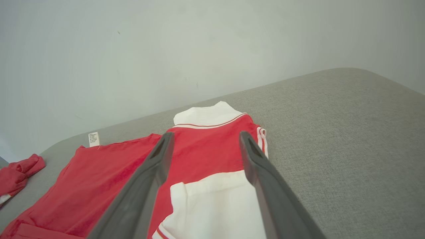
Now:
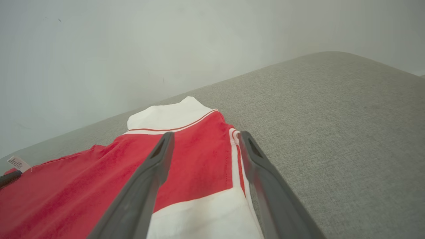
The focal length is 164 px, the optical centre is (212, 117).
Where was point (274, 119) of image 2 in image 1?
[291, 123]
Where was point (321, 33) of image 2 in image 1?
[343, 49]
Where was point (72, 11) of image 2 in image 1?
[130, 26]
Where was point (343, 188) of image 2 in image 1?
[336, 172]
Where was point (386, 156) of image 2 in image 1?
[373, 154]
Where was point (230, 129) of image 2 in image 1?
[258, 127]
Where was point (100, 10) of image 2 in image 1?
[152, 27]
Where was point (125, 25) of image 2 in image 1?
[170, 39]
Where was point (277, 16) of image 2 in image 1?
[302, 34]
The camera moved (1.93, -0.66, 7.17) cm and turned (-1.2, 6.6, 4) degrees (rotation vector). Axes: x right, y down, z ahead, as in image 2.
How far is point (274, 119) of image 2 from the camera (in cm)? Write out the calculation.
In image 1: (291, 123)
Lens distortion: small
With the camera's turn undone = (291, 123) rotated by (1.2, -6.6, -4) degrees = (269, 115)
Disparity in x = 269 - 274 = -5 px, too small to triangulate
Depth by eye ≈ 20.1 cm
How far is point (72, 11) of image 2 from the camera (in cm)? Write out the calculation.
In image 1: (130, 26)
Lens distortion: too large to triangulate
Depth by eye ≈ 37.9 cm
